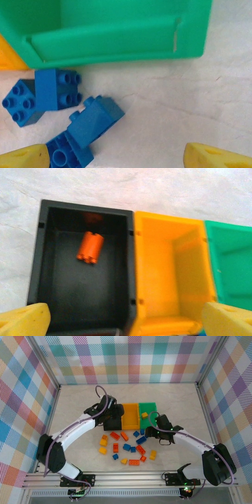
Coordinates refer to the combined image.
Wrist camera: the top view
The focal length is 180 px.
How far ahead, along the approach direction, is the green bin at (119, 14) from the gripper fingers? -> 88mm along the approach axis.
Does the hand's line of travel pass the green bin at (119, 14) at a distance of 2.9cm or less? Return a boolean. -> false
